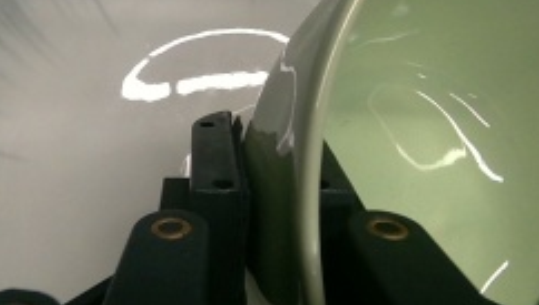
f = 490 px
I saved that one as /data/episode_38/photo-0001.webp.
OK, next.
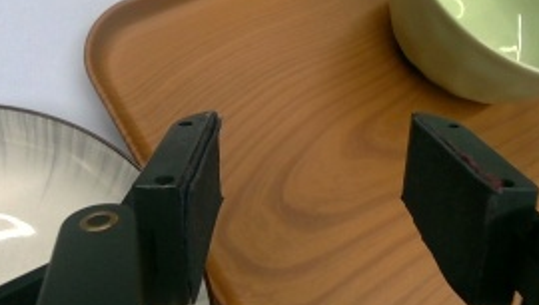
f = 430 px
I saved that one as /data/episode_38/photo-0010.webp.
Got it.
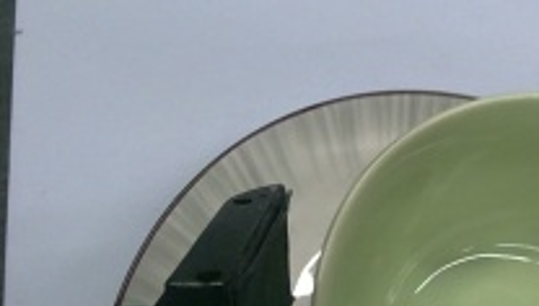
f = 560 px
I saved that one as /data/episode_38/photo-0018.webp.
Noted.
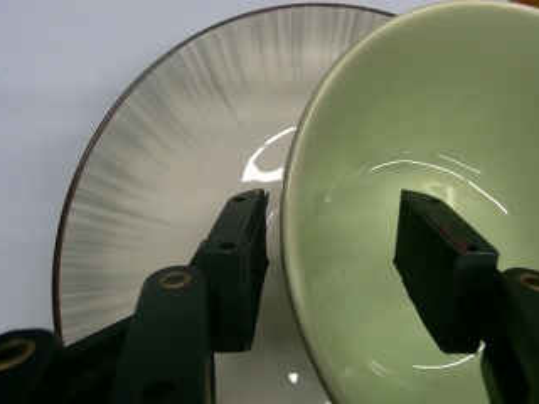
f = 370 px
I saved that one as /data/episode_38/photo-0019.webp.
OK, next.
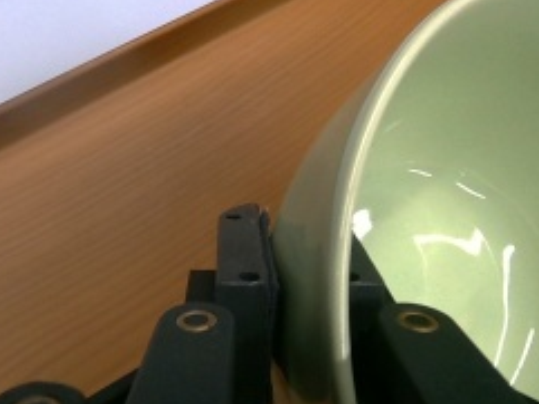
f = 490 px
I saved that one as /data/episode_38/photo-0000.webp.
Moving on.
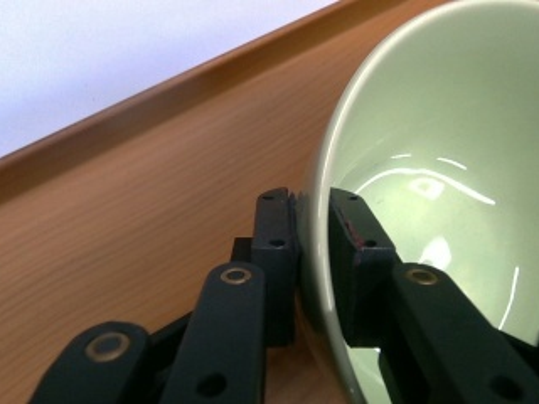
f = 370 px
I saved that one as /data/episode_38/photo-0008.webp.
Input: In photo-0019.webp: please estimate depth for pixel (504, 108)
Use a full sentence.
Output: The estimated depth of pixel (504, 108) from the camera is 114mm.
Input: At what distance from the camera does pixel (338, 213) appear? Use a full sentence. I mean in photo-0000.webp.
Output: Pixel (338, 213) has a depth from the camera of 71mm.
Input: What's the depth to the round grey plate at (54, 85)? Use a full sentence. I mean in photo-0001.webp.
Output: The z-distance from the camera to the round grey plate at (54, 85) is 125mm.
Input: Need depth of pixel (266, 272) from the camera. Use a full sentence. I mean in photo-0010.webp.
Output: The range from the camera to pixel (266, 272) is 188mm.
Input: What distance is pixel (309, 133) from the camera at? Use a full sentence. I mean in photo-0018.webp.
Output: As far as I can tell, pixel (309, 133) is 191mm from the camera.
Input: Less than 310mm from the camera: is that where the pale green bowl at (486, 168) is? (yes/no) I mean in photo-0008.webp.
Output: yes
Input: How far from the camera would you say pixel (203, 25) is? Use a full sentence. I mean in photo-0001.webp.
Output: Along the camera's viewing axis, pixel (203, 25) is 145mm out.
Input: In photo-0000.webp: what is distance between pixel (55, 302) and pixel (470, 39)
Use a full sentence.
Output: The 3D distance between pixel (55, 302) and pixel (470, 39) comes to 124mm.
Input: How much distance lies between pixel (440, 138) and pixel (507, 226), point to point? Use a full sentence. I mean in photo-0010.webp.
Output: As the crow flies, pixel (440, 138) to pixel (507, 226) is 22mm.
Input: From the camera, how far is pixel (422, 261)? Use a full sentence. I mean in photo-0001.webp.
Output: In camera coordinates, pixel (422, 261) has a depth of 67mm.
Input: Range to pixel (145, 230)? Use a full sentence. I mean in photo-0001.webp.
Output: The range from the camera to pixel (145, 230) is 69mm.
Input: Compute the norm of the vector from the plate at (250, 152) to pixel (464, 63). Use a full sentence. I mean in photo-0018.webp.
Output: The vector from the plate at (250, 152) to pixel (464, 63) has a length of 107mm.
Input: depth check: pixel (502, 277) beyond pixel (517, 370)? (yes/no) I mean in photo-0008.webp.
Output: yes
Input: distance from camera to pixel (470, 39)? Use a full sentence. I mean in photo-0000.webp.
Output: Pixel (470, 39) is at a depth of 95mm.
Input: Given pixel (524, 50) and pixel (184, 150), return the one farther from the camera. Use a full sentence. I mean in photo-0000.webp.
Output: Of the pair pixel (524, 50) and pixel (184, 150), the one farther out is pixel (184, 150).
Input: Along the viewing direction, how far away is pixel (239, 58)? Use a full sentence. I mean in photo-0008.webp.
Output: The scene depth at pixel (239, 58) is 125mm.
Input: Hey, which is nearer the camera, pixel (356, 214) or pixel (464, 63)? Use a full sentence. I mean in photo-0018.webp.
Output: Between pixel (356, 214) and pixel (464, 63), the one that comes first in depth is pixel (356, 214).
